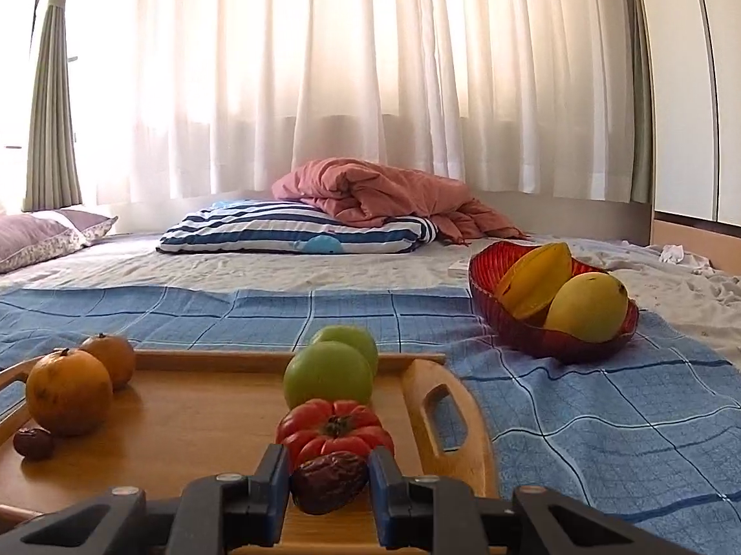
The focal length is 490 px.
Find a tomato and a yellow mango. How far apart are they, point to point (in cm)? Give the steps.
Tomato: pixel (319, 427), depth ≈ 26.1 cm
Yellow mango: pixel (591, 304), depth ≈ 44.7 cm
Gap across the image ≈ 29.0 cm
Depth gap = 44.7 − 26.1 = 18.6 cm
Distance = √(gap across the image² + depth gap²) = √(29.0² + 18.6²) = 34.5 cm
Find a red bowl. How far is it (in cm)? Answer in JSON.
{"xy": [487, 266], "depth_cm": 58.2}
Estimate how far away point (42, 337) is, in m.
0.495
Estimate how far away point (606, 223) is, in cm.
163.4
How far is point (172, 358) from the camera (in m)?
0.431
